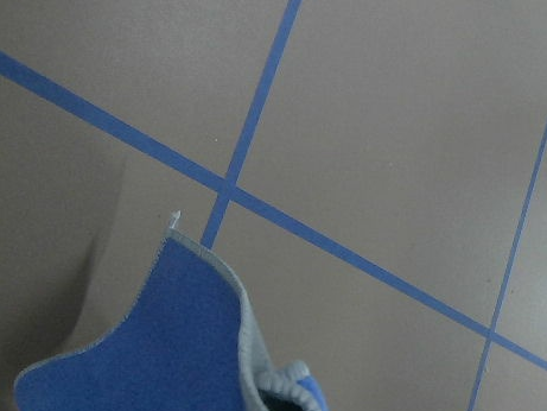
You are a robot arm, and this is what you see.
Is pixel <546, 283> at less than 0.3 metres from the camera? Return a boolean.
false
Estimate the depth separation of pixel <222, 202> relative to pixel <194, 373>.
0.159 metres
Need the farther of pixel <285, 147> and pixel <113, 272> from the camera.
pixel <285, 147>
